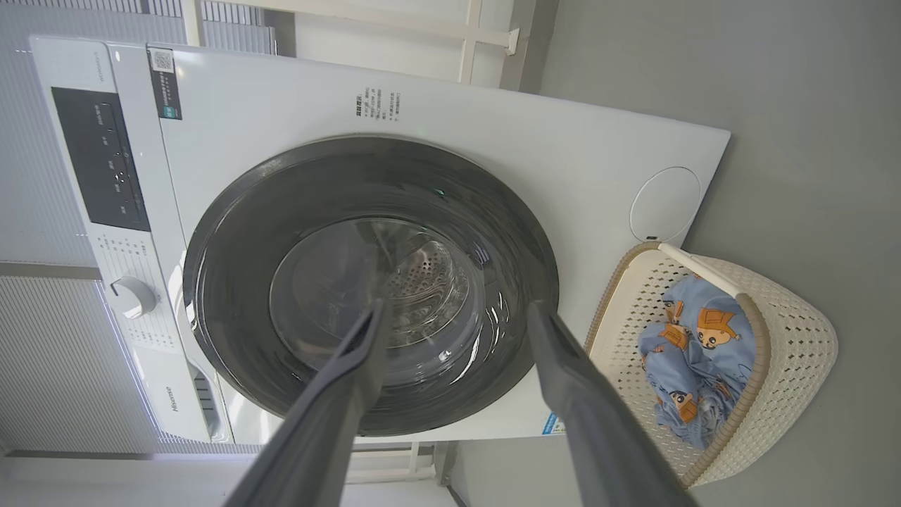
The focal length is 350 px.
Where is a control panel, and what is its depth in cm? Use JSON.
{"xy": [102, 163], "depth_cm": 38.7}
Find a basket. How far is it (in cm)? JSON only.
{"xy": [795, 339], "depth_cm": 31.3}
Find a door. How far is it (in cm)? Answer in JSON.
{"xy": [233, 247], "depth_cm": 37.8}
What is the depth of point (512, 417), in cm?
66.1
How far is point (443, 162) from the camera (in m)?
0.364
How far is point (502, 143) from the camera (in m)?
0.412
